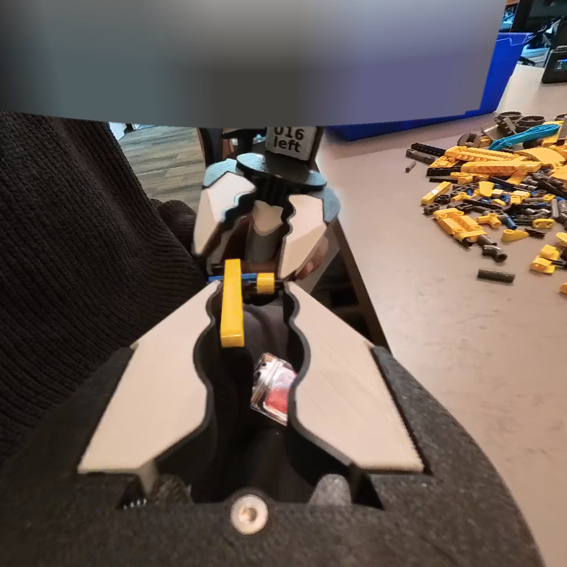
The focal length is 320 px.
Input: Which is farther away in this picture, the desk located at 431,346 or the spot at pixel 38,384?
Output: The desk located at 431,346 is the farther one.
Input: From where the camera stands, is the yellow beam located at 232,305 or the blue pin located at 250,277 closer?
Output: The closer one is the yellow beam.
Input: If I'm looking through this camera, how far away is the dark knitted sleeve located at 4,265? I need it in centimetres. A rough figure will do.
Output: The dark knitted sleeve located at 4,265 sits about 14 cm away.
Input: What's the z-distance of the spot at pixel 327,431 from the camera? I need it in centimetres. A rough figure will do.
Output: 7 cm.
Input: Between the spot at pixel 193,518 and the spot at pixel 104,292, what's closest to the camera?
Output: The spot at pixel 193,518 is closer.
Input: depth from camera for the spot at pixel 119,375
I need it in centimetres. A rough figure will do.
Output: It's roughly 8 cm from the lens.
Input: how much behind the spot at pixel 104,369 is the spot at pixel 533,59
I need it in centimetres. A rough figure will do.
Output: 189 cm farther.
